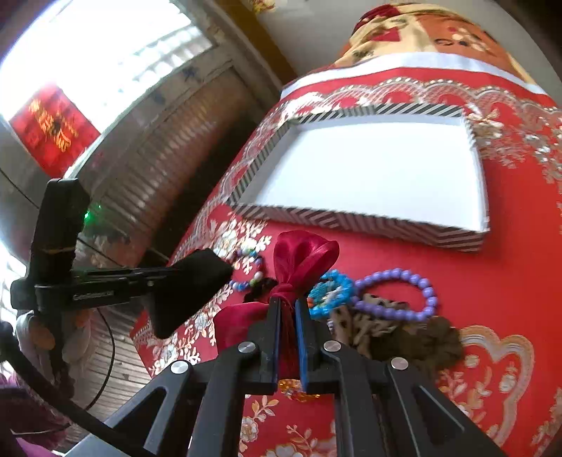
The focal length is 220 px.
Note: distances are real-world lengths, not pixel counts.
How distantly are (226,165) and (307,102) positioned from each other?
0.317 meters

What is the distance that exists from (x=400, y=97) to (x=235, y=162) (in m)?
0.391

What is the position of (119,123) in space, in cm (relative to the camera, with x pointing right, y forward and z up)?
(-38.4, 33.6, 29.7)

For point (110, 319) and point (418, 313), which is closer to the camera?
point (418, 313)

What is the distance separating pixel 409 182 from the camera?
212mm

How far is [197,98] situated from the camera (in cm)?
47.8

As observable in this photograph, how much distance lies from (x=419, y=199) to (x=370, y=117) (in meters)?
0.188

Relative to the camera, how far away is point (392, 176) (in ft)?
0.751

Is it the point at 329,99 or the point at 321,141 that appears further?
the point at 329,99

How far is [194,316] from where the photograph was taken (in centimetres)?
28.6

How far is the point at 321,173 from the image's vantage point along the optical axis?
0.296m

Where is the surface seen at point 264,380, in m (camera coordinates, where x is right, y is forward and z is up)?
(-0.006, 0.065, -0.045)

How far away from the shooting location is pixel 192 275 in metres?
0.192

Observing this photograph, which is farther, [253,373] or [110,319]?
[110,319]

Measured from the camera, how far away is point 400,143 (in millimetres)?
246

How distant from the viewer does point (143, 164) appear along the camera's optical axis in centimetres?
42.4

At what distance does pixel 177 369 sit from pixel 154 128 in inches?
22.50

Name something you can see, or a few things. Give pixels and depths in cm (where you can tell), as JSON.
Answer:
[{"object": "purple bracelet", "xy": [400, 292]}, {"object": "red satin bow", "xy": [302, 257], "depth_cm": 13.7}, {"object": "blue bracelet", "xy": [330, 292]}]
